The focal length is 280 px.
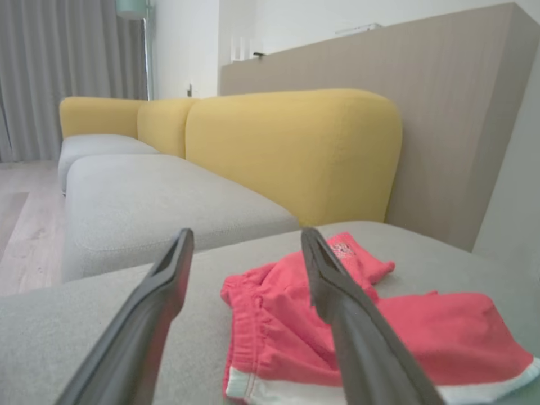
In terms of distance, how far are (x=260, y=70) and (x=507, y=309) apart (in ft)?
4.66

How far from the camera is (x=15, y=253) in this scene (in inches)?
39.25

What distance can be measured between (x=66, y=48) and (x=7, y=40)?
493 millimetres

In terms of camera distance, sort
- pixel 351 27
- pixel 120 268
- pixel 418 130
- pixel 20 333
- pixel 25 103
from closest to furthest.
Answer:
pixel 20 333, pixel 120 268, pixel 418 130, pixel 351 27, pixel 25 103

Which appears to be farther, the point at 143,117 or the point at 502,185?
the point at 143,117

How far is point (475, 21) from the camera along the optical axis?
0.73m

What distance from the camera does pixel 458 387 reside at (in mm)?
230

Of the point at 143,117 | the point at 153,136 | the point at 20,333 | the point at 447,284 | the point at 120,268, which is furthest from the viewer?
the point at 143,117

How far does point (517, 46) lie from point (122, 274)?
1039 millimetres

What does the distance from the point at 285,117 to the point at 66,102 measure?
2.30 m

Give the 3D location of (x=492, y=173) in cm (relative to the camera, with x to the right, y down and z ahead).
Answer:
(68.3, -8.9, 89.0)

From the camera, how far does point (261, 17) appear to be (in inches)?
70.46

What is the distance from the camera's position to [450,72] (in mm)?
791

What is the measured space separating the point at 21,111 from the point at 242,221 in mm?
3213

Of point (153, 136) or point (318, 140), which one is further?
point (153, 136)

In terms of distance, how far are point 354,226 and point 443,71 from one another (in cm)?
53.7

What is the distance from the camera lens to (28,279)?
85.3 centimetres

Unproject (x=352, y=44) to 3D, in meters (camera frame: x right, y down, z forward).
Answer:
(0.293, -0.564, 1.020)

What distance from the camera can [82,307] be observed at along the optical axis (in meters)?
0.27

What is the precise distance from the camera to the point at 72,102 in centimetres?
220.4

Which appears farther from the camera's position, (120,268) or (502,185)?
(502,185)

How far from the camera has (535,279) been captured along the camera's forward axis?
467 mm

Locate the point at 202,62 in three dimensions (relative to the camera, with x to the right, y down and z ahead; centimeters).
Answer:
(-47.4, -99.0, 193.4)
